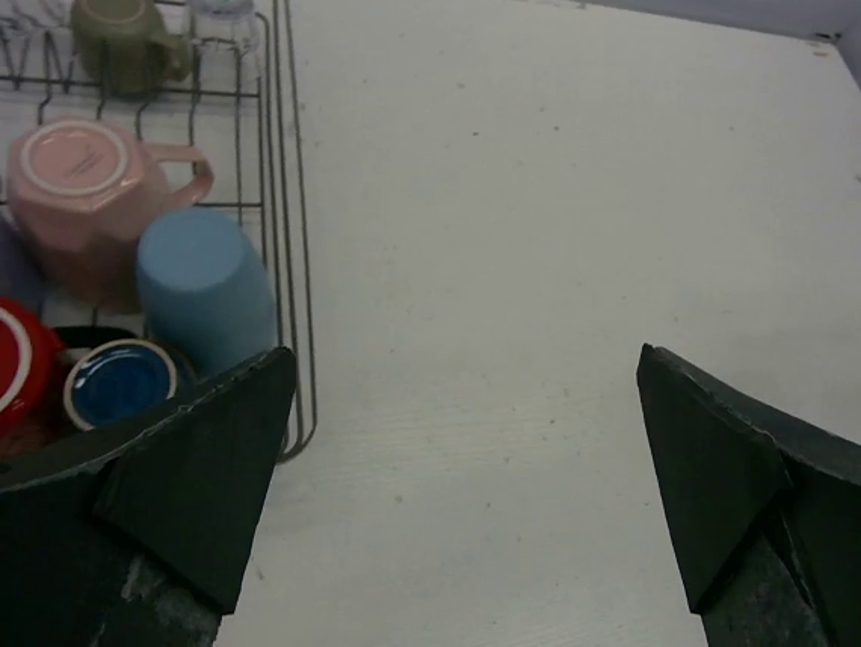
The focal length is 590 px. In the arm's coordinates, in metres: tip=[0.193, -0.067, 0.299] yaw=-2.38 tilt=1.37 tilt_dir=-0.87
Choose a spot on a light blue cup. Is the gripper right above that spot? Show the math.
Light blue cup: at (203, 283)
Going straight down, the gripper lands at: (343, 531)
Offset right in the image ~ -0.096 m
Offset up in the image ~ 0.099 m
Image right, in the arm's axes = (cos(yaw), sin(yaw)) = (cos(-2.38), sin(-2.38)) = (-0.724, -0.690)
Image up, in the arm's axes = (-sin(yaw), cos(yaw)) = (0.690, -0.724)
Move = offset right * image right + offset up * image up = -0.096 * (-0.724, -0.690) + 0.099 * (0.690, -0.724) = (0.138, -0.005) m
New position = tip + move = (0.193, -0.067) + (0.138, -0.005) = (0.331, -0.072) m
Distance to move = sqrt(0.138**2 + (-0.005)**2) = 0.138 m
Lined up (within 0.02 m)? 0.138 >= 0.02, so no
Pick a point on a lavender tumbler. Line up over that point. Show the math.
Lavender tumbler: at (21, 283)
Going straight down, the gripper lands at: (343, 531)
Offset right in the image ~ -0.205 m
Offset up in the image ~ 0.118 m
Image right, in the arm's axes = (cos(yaw), sin(yaw)) = (cos(-2.38), sin(-2.38)) = (-0.724, -0.690)
Image up, in the arm's axes = (-sin(yaw), cos(yaw)) = (0.690, -0.724)
Move = offset right * image right + offset up * image up = -0.205 * (-0.724, -0.690) + 0.118 * (0.690, -0.724) = (0.230, 0.056) m
New position = tip + move = (0.193, -0.067) + (0.230, 0.056) = (0.423, -0.011) m
Distance to move = sqrt(0.230**2 + 0.056**2) = 0.237 m
Lined up to begin with (within 0.02 m)? 0.237 >= 0.02, so no
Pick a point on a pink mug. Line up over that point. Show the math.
Pink mug: at (88, 186)
Going straight down, the gripper lands at: (343, 531)
Offset right in the image ~ -0.160 m
Offset up in the image ~ 0.140 m
Image right, in the arm's axes = (cos(yaw), sin(yaw)) = (cos(-2.38), sin(-2.38)) = (-0.724, -0.690)
Image up, in the arm's axes = (-sin(yaw), cos(yaw)) = (0.690, -0.724)
Move = offset right * image right + offset up * image up = -0.160 * (-0.724, -0.690) + 0.140 * (0.690, -0.724) = (0.212, 0.009) m
New position = tip + move = (0.193, -0.067) + (0.212, 0.009) = (0.405, -0.058) m
Distance to move = sqrt(0.212**2 + 0.009**2) = 0.212 m
Lined up to begin with (within 0.02 m)? 0.212 >= 0.02, so no
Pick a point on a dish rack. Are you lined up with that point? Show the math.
Dish rack: at (239, 117)
Going straight down, the gripper lands at: (343, 531)
Offset right in the image ~ -0.129 m
Offset up in the image ~ 0.323 m
Image right, in the arm's axes = (cos(yaw), sin(yaw)) = (cos(-2.38), sin(-2.38)) = (-0.724, -0.690)
Image up, in the arm's axes = (-sin(yaw), cos(yaw)) = (0.690, -0.724)
Move = offset right * image right + offset up * image up = -0.129 * (-0.724, -0.690) + 0.323 * (0.690, -0.724) = (0.316, -0.145) m
New position = tip + move = (0.193, -0.067) + (0.316, -0.145) = (0.509, -0.212) m
Distance to move = sqrt(0.316**2 + (-0.145)**2) = 0.348 m
Lined up (within 0.02 m)? 0.348 >= 0.02, so no
